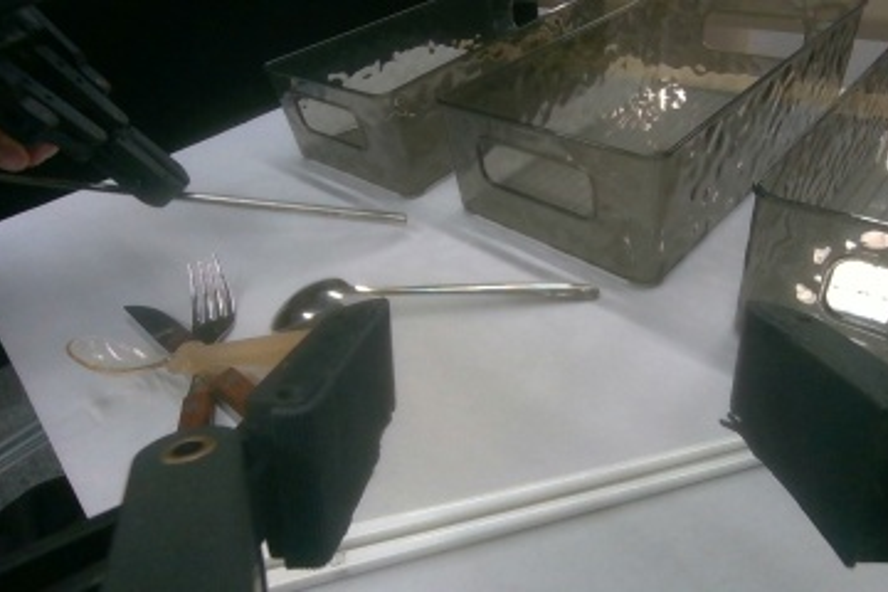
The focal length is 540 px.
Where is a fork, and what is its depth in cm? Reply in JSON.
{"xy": [208, 287], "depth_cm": 32.7}
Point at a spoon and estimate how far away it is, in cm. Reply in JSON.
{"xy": [321, 297], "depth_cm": 30.1}
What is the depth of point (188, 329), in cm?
30.5
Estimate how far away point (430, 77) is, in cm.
35.1
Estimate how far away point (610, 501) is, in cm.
20.0
